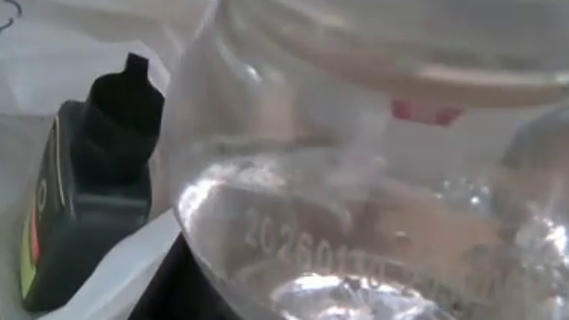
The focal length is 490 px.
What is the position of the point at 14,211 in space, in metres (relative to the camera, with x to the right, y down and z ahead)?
(-0.145, 0.028, 0.275)

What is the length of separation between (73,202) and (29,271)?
66 millimetres

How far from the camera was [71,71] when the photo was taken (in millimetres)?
318

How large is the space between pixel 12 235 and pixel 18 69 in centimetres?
10.3

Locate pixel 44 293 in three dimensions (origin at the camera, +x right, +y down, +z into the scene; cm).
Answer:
(-11.1, 6.3, 23.2)

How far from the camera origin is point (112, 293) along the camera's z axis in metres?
0.18

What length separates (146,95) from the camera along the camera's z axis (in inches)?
8.00

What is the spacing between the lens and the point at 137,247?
18.9cm

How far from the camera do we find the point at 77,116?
0.20 m

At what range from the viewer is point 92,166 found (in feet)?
0.66

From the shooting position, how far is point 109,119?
0.19m

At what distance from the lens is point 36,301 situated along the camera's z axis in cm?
23.7

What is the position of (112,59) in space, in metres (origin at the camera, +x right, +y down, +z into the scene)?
(-0.108, -0.063, 0.327)

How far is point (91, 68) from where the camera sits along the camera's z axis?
32.2cm
